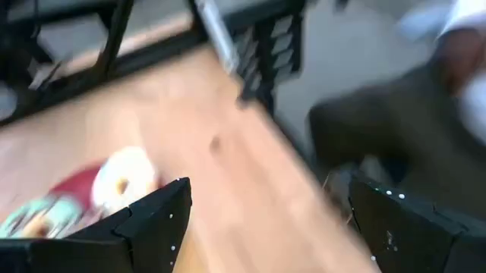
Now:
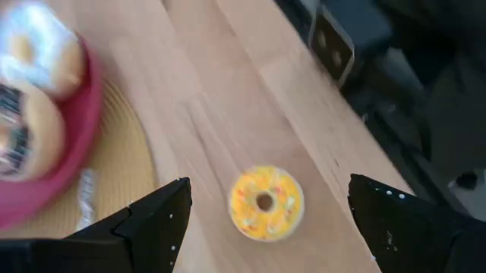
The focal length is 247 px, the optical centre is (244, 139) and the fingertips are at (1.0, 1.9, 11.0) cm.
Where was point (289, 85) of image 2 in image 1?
[309, 221]
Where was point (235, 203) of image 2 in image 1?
out of view
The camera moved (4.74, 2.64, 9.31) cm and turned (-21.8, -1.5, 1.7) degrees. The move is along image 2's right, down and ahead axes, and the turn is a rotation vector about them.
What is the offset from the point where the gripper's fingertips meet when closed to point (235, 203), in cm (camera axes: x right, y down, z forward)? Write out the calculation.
Match in image 1: out of view, so can't triangulate
Depth ≈ 17.3 cm
Right of the camera = (x − centre x) × depth / focal length = (235 − 244) × 17.3 / 247 = -0.6 cm
Down from the camera = (y − centre y) × depth / focal length = (203 − 139) × 17.3 / 247 = 4.5 cm
From the fingertips = (right, down, depth) − fingertips = (-0.6, 4.5, 17.3) − (1.0, 1.9, 11.0) = (-1.6, 2.6, 6.3) cm
Would closing now pinch that exact spot? no
